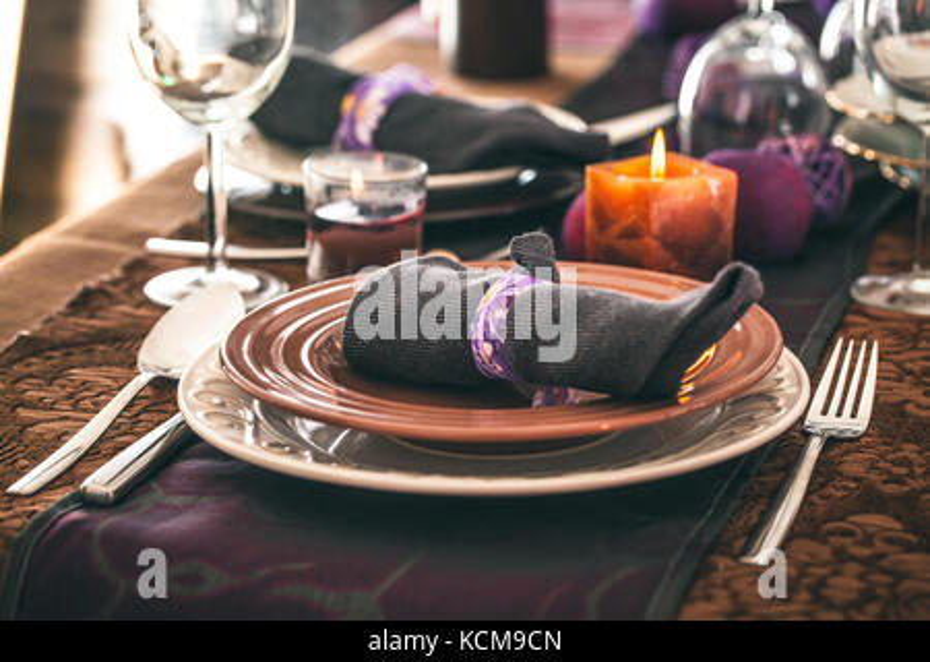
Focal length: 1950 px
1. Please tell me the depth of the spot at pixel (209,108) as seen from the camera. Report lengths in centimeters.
around 108.0 cm
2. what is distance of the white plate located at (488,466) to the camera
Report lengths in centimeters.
around 80.5 cm
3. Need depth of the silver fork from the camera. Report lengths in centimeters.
around 86.4 cm
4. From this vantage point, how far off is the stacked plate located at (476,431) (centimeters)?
around 77.5 cm
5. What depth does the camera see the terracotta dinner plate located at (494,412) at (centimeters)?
around 79.9 cm
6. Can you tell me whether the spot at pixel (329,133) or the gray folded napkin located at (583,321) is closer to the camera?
the gray folded napkin located at (583,321)
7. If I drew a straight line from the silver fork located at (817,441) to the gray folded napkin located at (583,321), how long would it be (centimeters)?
around 13.1 cm
